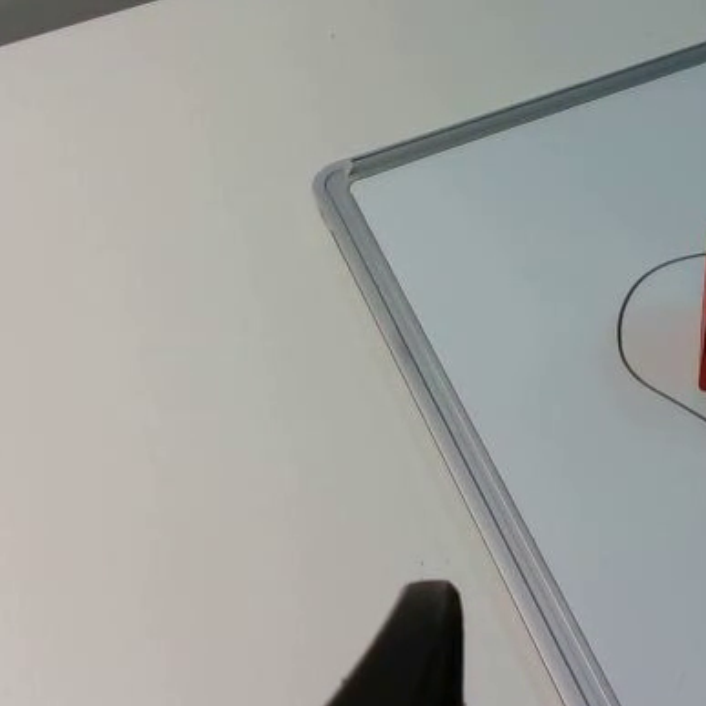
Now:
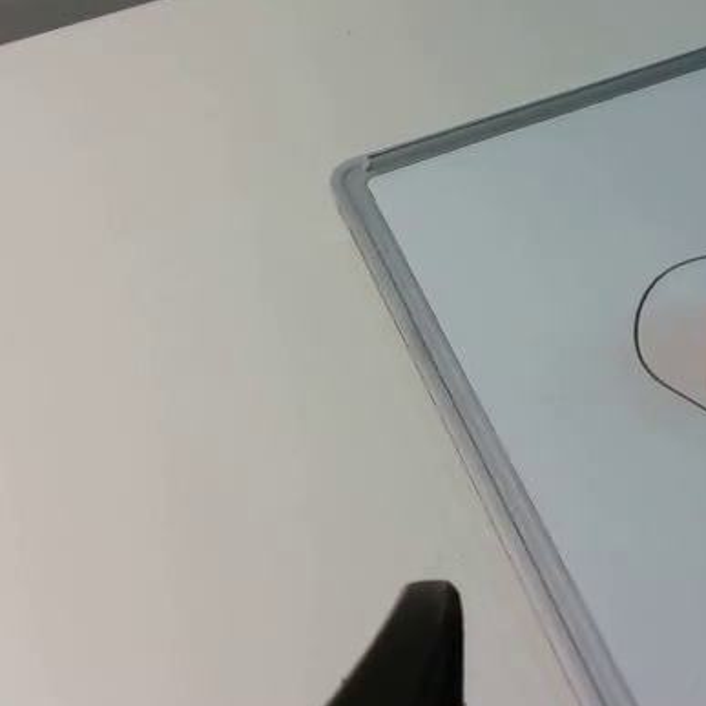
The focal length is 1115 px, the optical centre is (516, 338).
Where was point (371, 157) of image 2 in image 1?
[354, 161]
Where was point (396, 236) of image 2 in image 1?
[381, 239]
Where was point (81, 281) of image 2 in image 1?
[65, 288]
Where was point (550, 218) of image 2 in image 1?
[534, 219]
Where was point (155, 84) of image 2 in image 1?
[140, 90]
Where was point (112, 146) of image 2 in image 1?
[96, 152]
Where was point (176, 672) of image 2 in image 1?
[158, 678]
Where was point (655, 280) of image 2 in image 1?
[639, 280]
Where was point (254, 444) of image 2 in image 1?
[238, 449]
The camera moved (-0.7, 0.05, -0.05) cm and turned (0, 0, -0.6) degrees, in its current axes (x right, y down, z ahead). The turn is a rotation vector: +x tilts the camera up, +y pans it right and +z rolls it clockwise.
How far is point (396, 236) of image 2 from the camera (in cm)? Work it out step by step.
In image 1: (381, 239)
Lens distortion: small
Corrected for the turn = (381, 239) rotated by (0, 0, 0.6) degrees = (382, 238)
Disparity in x = 382 - 396 = -14 px
Pixels from centre = 382 - 516 = -134 px
Depth = (focal length * move right - pixels from centre * move ahead) / disparity = (1115 * (-0.7) - (-134) * (-0.05)) / (-14) = (-780.5 - 6.7) / (-14) = -787.2 / (-14) = 56.2 cm
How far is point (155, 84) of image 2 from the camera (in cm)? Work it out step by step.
In image 1: (140, 90)
Lens distortion: small
Corrected for the turn = (140, 90) rotated by (0, 0, 0.6) degrees = (143, 86)
Disparity in x = 143 - 155 = -12 px
Pixels from centre = 143 - 516 = -373 px
Depth = (focal length * move right - pixels from centre * move ahead) / disparity = (1115 * (-0.7) - (-373) * (-0.05)) / (-12) = (-780.5 - 18.65) / (-12) = -799.15 / (-12) = 66.6 cm
